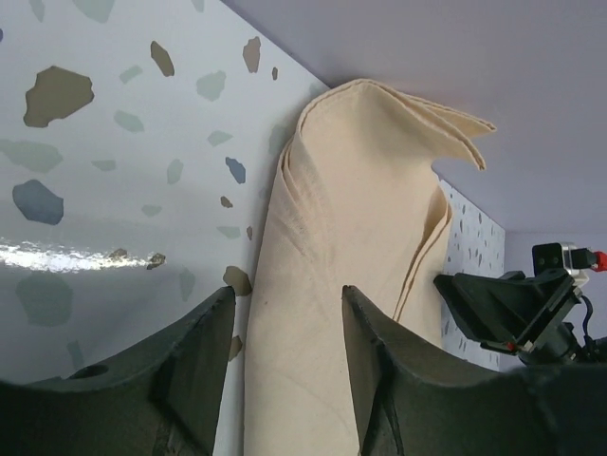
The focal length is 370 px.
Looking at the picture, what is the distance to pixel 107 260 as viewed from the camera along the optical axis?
0.442ft

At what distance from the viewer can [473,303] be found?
1.209ft

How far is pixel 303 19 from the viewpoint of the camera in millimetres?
190

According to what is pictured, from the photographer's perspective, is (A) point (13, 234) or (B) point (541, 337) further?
(B) point (541, 337)

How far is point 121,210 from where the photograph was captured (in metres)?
0.139

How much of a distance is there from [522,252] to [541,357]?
18.32 inches

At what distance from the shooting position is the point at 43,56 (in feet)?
0.389

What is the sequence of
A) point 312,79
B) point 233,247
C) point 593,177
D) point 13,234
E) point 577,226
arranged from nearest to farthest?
point 13,234
point 233,247
point 312,79
point 593,177
point 577,226

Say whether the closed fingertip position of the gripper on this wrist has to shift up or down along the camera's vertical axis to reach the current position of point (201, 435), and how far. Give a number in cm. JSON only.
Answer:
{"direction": "down", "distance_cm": 3.0}

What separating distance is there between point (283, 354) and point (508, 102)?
0.225 m

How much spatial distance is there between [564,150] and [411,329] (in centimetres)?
21.2

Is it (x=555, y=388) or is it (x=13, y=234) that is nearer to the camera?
(x=555, y=388)

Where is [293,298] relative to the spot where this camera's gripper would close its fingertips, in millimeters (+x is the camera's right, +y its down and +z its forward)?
(-1, 13, 55)

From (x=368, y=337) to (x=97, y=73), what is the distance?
130mm

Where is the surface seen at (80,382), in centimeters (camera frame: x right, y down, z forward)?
(-3.9, 2.5, 6.2)

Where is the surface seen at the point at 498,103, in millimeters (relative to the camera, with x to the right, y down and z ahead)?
(132, -89, 256)

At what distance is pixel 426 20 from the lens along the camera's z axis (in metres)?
0.183

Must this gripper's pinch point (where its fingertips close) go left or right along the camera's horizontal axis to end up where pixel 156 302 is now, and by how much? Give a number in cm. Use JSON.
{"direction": "left", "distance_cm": 5.4}

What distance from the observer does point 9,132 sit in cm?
11.2

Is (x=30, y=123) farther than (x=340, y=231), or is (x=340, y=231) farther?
(x=340, y=231)

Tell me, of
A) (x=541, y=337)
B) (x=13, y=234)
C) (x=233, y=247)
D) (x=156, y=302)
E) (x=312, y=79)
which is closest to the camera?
(x=13, y=234)

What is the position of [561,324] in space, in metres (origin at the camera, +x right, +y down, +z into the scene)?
(0.252, 0.093, 0.365)

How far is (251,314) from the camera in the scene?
18.9 cm

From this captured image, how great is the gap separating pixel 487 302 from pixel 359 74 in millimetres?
259

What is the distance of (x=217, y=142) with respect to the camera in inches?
6.89

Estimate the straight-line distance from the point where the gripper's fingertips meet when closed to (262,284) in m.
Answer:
0.047

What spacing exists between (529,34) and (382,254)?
175 mm
